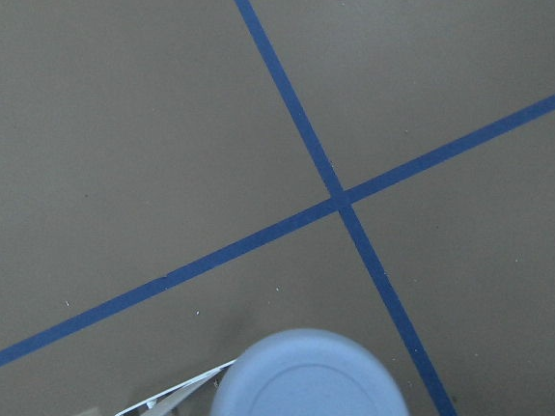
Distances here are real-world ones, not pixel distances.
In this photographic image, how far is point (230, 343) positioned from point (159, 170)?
0.432 ft

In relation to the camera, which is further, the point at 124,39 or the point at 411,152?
the point at 124,39

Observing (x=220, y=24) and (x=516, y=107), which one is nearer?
(x=516, y=107)

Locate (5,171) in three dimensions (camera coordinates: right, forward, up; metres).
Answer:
(-0.203, 0.333, 0.027)

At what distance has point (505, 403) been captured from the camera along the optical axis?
27.8 cm

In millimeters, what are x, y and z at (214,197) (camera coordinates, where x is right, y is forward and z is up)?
(-44, 317, 7)

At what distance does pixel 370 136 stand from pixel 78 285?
0.755ft

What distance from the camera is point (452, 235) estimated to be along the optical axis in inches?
11.82

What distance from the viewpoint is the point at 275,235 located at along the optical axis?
30.9 cm

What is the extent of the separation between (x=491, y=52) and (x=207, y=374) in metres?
0.30

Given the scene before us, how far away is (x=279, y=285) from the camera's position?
0.992 feet

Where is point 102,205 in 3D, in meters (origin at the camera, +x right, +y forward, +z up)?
(-0.126, 0.322, 0.002)

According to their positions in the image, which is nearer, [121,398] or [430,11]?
[121,398]

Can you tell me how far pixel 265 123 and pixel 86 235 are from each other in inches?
5.96

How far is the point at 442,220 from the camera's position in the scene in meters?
0.30

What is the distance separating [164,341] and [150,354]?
0.043 ft

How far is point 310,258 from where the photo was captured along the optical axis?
30.4 cm

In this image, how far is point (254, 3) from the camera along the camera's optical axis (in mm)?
344

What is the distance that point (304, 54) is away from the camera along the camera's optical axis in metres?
0.33

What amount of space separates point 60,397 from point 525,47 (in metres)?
0.41

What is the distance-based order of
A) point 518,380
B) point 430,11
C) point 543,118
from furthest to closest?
point 430,11
point 543,118
point 518,380

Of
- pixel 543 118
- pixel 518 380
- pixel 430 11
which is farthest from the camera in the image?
pixel 430 11

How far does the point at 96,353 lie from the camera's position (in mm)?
303
